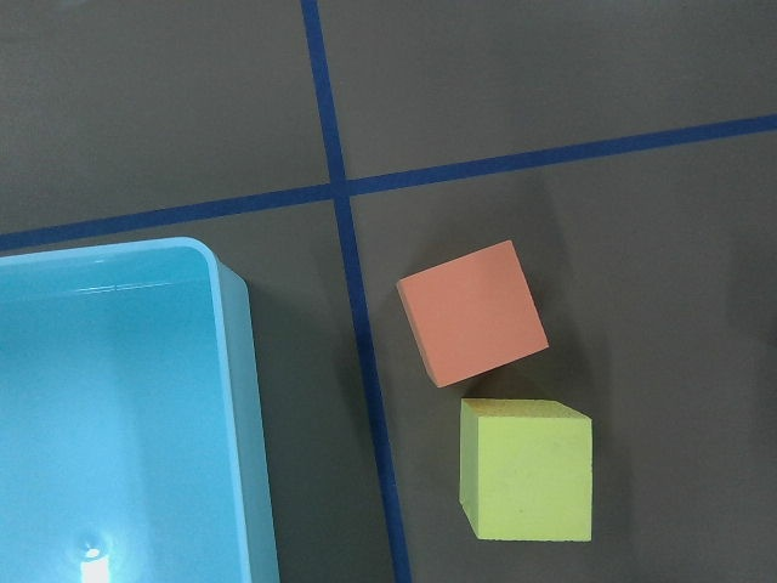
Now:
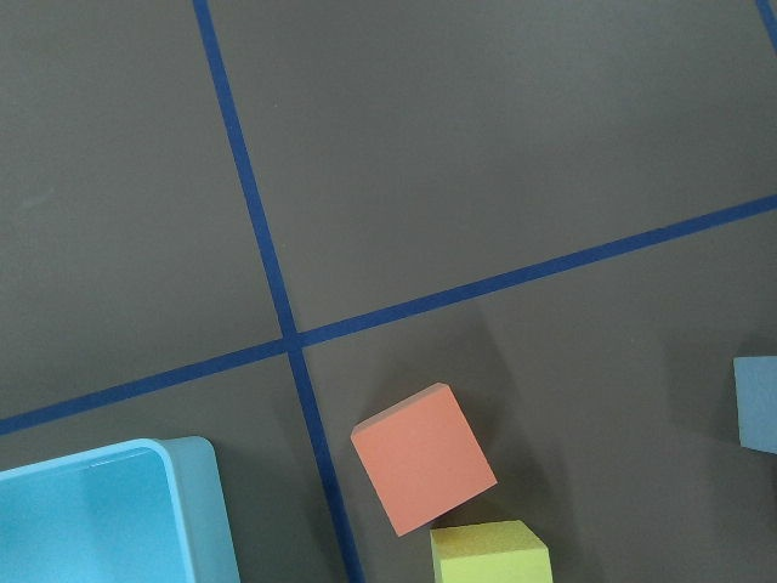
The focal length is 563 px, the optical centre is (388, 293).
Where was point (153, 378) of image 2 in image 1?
[189, 208]
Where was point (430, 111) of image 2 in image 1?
out of view
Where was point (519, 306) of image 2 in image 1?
[584, 182]
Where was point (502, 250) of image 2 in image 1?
[575, 119]
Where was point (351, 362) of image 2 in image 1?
[400, 218]
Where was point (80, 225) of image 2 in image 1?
[124, 34]
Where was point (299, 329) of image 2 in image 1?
[348, 176]
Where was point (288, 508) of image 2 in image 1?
[318, 359]
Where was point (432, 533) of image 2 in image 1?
[464, 401]
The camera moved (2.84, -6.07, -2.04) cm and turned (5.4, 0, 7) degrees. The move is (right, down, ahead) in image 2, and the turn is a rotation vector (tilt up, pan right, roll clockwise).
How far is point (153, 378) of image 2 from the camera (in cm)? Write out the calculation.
Match in image 1: (189, 208)
Lens distortion: small
With the camera's turn undone = (189, 208) rotated by (-5.4, 0, -7) degrees = (185, 286)
Shift in y = 286 - 378 = -92 px
Pixels from centre = 286 - 293 = -7 px
Depth = (focal length · move down - pixels from centre · move ahead) / shift = (563 · (-6.07) - (-7) · (-2.04)) / (-92) = (-3417.41 - 14.28) / (-92) = -3431.69 / (-92) = 37.3 cm
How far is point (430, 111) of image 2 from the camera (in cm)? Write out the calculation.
Match in image 1: out of view, so can't triangulate
Depth by eye ≈ 40.1 cm
